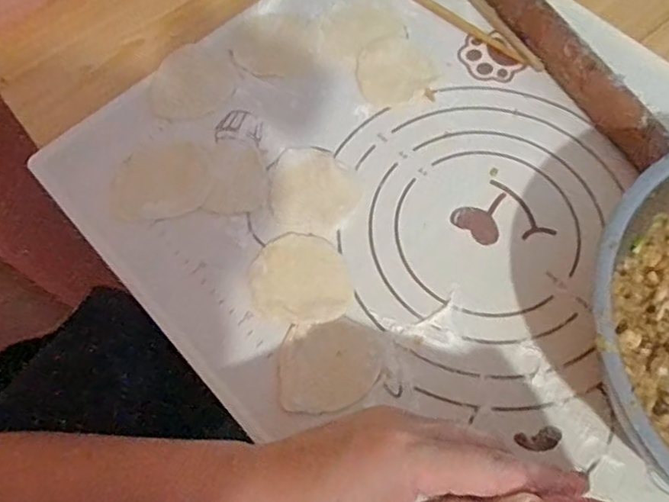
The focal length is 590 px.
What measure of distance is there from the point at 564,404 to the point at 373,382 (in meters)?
0.112

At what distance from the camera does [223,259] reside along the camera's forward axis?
391mm

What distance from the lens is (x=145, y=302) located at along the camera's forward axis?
0.378 metres

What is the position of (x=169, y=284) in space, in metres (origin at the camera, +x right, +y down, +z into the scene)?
(-0.107, 0.022, 0.383)

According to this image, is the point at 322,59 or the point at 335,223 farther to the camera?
the point at 322,59

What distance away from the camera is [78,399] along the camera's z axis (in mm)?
411

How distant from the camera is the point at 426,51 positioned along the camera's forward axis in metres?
0.453

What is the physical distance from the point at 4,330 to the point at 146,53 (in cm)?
42.7

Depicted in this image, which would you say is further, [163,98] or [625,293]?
[163,98]

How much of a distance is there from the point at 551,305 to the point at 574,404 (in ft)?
0.201

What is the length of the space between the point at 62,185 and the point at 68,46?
0.132 m

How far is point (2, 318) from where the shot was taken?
27.52 inches

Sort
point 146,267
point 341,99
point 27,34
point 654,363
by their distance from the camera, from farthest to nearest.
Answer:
point 27,34, point 341,99, point 146,267, point 654,363

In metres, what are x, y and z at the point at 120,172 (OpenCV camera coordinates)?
(-0.152, -0.056, 0.419)

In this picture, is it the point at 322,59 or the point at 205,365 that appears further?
the point at 322,59

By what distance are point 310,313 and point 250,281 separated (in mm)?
45

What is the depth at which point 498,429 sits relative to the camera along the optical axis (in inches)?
13.46

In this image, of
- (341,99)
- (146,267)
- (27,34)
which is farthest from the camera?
(27,34)

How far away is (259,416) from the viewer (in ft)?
1.124

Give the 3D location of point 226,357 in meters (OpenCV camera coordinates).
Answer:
(-0.066, 0.065, 0.362)

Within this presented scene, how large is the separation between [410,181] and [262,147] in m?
0.108

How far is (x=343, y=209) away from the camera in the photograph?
1.315 ft

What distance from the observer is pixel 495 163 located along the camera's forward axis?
413mm
